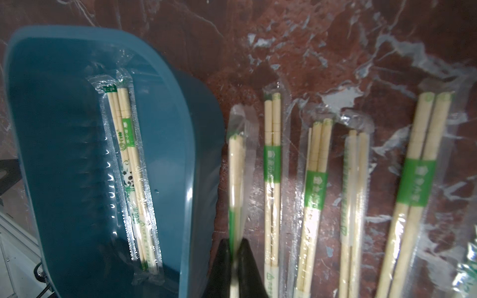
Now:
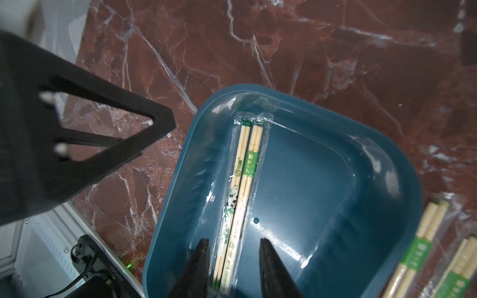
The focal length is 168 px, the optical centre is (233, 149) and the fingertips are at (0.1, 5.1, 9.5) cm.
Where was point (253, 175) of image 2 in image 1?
[135, 143]
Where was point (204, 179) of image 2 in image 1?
[95, 163]
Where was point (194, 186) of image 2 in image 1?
[82, 173]
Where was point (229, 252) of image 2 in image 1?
[143, 231]
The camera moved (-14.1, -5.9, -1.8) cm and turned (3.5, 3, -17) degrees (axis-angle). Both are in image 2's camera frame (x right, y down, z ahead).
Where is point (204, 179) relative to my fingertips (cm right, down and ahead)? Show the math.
Same point in image 1: (95, 163)
Lens distortion: small
Without the rotation = (95, 163) rotated by (-3.5, -3, 17) degrees = (80, 130)
Disparity in x = 80 − 204 = -124 px
Pixels from centre = 80 − 233 = -153 px
Depth = (focal length × move right − pixels from centre × move ahead) / disparity = (168 × (-14.1) − (-153) × (-1.8)) / (-124) = (-2368.8 − 275.4) / (-124) = -2644.2 / (-124) = 21.3 cm
Right of the camera ≈ -3.7 cm
Down from the camera ≈ 3.6 cm
From the fingertips = (right, down, depth) − fingertips = (-3.7, 3.6, 21.3) − (0.1, 5.1, 9.5) = (-3.8, -1.5, 11.8) cm
Between the fingers? no
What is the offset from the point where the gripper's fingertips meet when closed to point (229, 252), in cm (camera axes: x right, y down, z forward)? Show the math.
Same point in image 1: (143, 231)
Lens distortion: small
Without the rotation = (143, 231) rotated by (-3.5, -3, 17) degrees = (106, 213)
Disparity in x = 106 − 229 = -123 px
Pixels from centre = 106 − 233 = -127 px
Depth = (focal length × move right − pixels from centre × move ahead) / disparity = (168 × (-14.1) − (-127) × (-1.8)) / (-123) = (-2368.8 − 228.6) / (-123) = -2597.4 / (-123) = 21.1 cm
Right of the camera ≈ -0.5 cm
Down from the camera ≈ 12.1 cm
From the fingertips = (right, down, depth) − fingertips = (-0.5, 12.1, 21.1) − (0.1, 5.1, 9.5) = (-0.6, 7.0, 11.6) cm
Between the fingers? no
